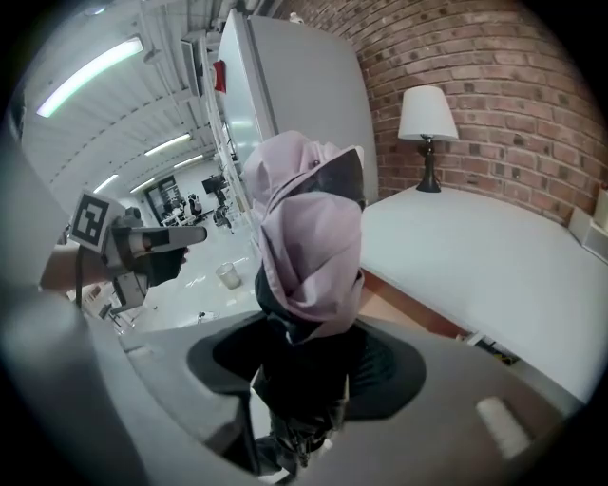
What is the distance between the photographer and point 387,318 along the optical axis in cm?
32.8

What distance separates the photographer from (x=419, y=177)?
0.515 m

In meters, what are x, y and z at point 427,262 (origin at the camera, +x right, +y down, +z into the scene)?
(0.181, 0.031, 0.173)

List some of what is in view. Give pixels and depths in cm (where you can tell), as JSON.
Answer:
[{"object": "drawer", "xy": [405, 305]}, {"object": "umbrella", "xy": [309, 236], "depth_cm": 6.4}]

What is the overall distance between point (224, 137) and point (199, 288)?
1.518m

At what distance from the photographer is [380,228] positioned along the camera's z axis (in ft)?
0.924

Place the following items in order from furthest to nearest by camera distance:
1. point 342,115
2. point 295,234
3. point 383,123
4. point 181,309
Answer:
point 181,309, point 383,123, point 342,115, point 295,234

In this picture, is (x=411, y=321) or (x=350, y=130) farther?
(x=350, y=130)

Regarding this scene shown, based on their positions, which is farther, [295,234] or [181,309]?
[181,309]

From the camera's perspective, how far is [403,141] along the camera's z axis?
49.7 cm

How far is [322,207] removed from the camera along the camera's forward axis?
0.065 meters

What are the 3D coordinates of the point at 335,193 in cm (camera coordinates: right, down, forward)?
(1.6, -2.5, 7.0)

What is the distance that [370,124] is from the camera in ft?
1.695

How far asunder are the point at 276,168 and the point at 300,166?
0.015m

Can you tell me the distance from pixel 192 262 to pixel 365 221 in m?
2.499

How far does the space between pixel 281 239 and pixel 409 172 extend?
0.763m

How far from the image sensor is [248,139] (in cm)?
41.1

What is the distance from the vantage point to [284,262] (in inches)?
2.62
